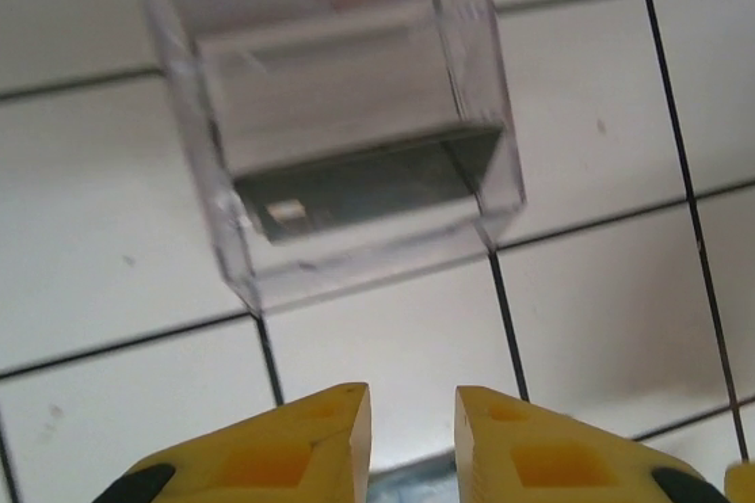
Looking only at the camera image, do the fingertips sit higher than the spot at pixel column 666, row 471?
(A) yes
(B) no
A

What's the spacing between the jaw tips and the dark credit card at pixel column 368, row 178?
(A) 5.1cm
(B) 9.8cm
B

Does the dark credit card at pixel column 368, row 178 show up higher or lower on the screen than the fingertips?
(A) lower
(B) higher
B

